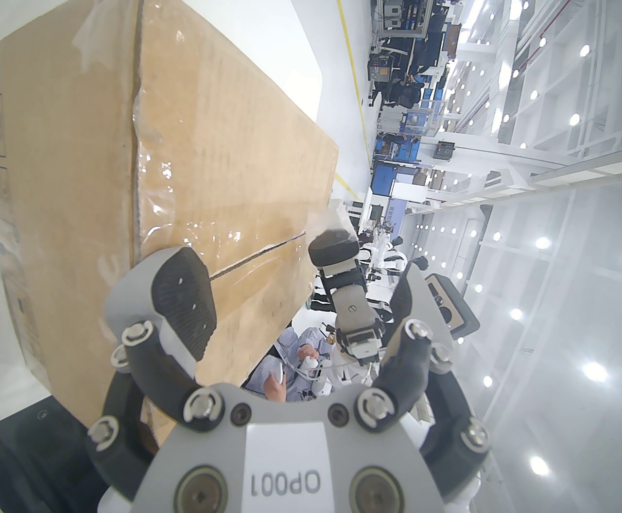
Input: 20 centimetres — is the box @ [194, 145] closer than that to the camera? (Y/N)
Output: Y.
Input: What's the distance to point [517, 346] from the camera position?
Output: About 489.3 centimetres.
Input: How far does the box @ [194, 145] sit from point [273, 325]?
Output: 20.3 centimetres or so.
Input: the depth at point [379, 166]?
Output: Approximately 776.7 centimetres.
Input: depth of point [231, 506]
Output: 4.5 centimetres or so.
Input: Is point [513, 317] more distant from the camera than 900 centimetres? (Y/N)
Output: N.
